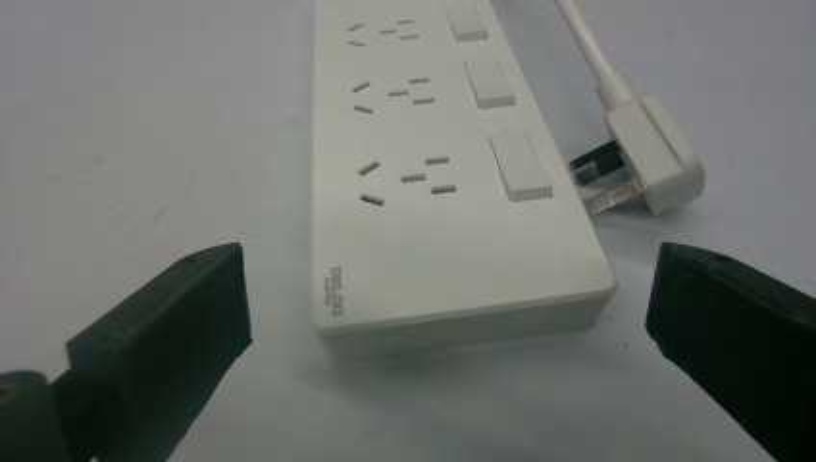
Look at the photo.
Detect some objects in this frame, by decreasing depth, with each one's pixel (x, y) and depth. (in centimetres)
- white power strip: [447, 208]; 13.3 cm
- white power plug: [663, 168]; 13.0 cm

